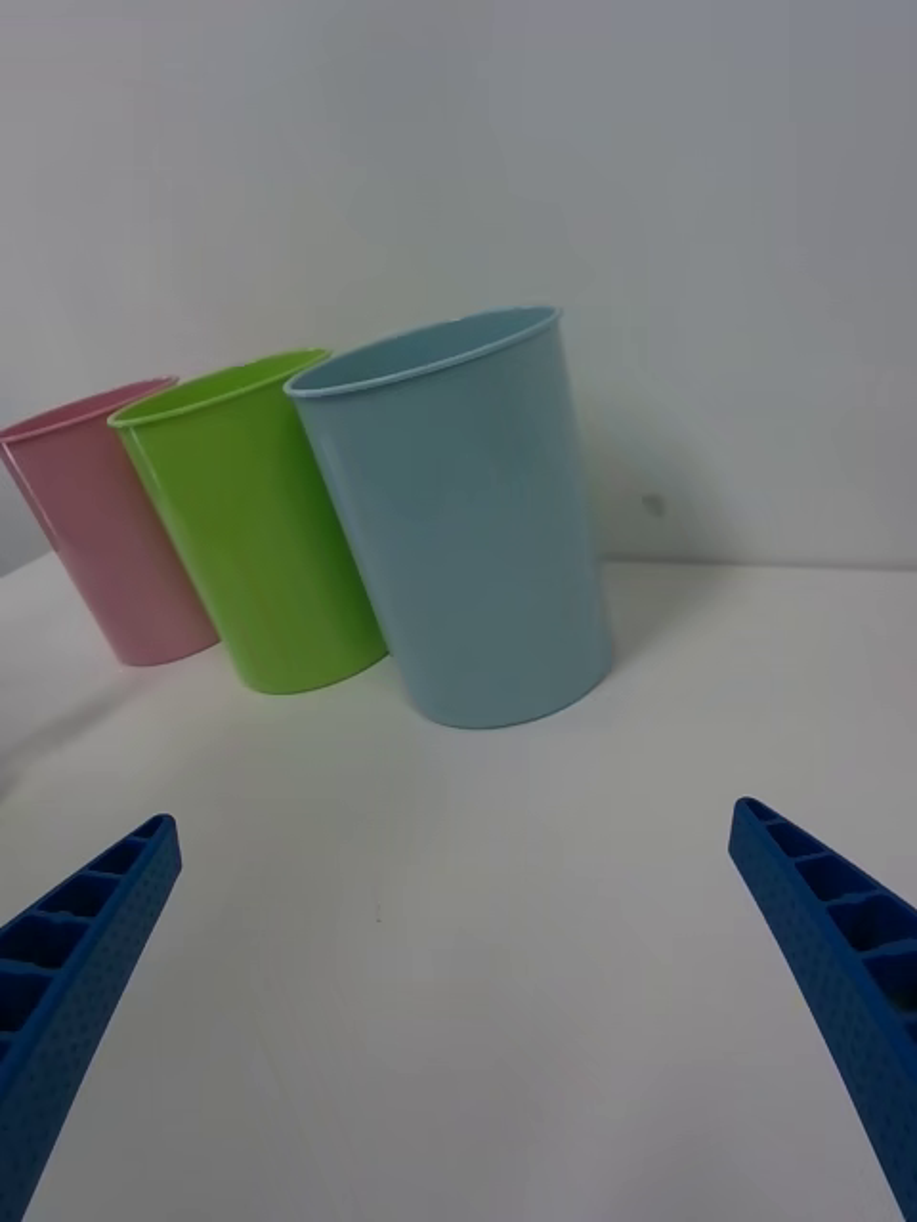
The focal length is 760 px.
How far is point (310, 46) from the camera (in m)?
0.532
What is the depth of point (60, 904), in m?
0.126
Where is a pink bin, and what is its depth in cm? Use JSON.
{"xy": [81, 485], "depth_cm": 58.5}
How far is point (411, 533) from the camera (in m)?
0.410
